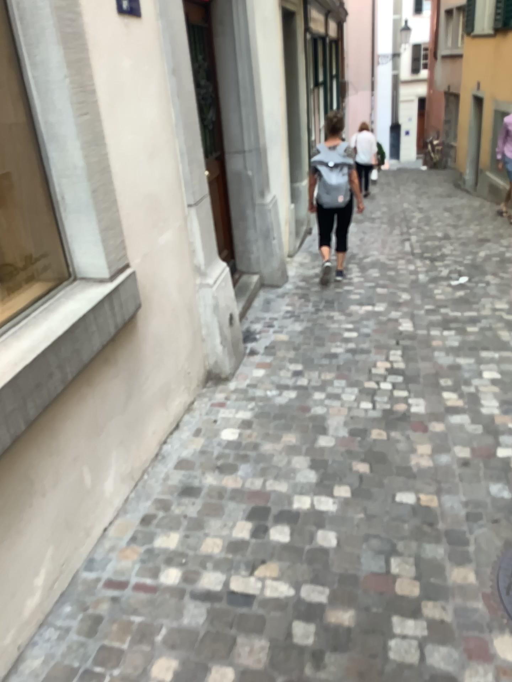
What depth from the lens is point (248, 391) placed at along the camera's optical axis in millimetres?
3311

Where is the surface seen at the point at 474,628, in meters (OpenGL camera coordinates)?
(0.69, -0.92, -1.74)

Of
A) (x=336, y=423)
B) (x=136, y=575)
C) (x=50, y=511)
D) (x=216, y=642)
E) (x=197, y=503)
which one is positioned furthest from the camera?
(x=336, y=423)

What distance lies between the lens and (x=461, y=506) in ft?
7.46

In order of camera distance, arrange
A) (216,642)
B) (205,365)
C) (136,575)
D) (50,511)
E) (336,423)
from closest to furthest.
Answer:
(216,642)
(50,511)
(136,575)
(336,423)
(205,365)

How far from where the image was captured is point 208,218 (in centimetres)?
339

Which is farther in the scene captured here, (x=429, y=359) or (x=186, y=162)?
(x=429, y=359)

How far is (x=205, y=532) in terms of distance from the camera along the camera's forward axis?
85.0 inches

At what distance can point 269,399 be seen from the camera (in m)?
3.20

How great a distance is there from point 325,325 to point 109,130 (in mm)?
2484

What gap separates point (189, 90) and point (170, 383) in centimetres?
166

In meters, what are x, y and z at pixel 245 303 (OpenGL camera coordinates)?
(-0.08, 0.26, -4.86)

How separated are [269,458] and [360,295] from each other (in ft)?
8.57

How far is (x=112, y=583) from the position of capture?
6.33 ft

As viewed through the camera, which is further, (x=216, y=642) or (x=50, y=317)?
(x=50, y=317)

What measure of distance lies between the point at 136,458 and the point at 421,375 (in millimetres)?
1810

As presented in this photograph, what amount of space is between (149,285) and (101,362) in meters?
0.58

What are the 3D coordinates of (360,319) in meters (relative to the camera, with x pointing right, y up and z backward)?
(0.83, 0.11, -4.38)

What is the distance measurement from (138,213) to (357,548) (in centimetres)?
167

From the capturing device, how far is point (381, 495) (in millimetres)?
2352

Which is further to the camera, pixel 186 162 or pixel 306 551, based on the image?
pixel 186 162

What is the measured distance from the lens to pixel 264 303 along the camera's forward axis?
4832 mm

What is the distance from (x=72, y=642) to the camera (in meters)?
1.72
